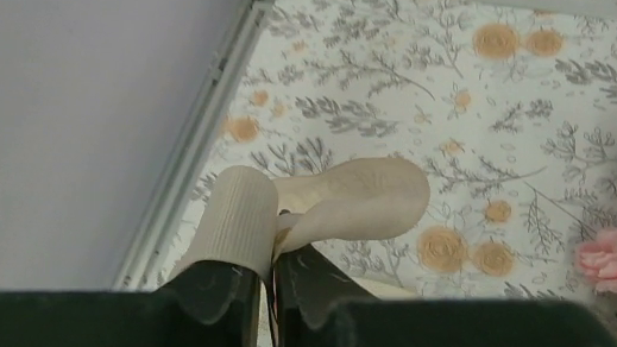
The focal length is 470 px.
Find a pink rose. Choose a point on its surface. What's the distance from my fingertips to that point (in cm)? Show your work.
Where the fingertips would meet: pixel (266, 217), depth ≈ 14.9 cm
Pink rose: pixel (608, 260), depth ≈ 30.8 cm
Forward = object depth - fingertip depth = 30.8 - 14.9 = 15.9 cm
Right of the fingertips ≈ 22.8 cm
Down from the fingertips ≈ 5.0 cm
Total distance = √(forward² + right² + down²) = √(15.9² + 22.8² + 5.0²) = 28.2 cm
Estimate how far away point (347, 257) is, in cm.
40.8
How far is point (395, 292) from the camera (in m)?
0.39
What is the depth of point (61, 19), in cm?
36.8
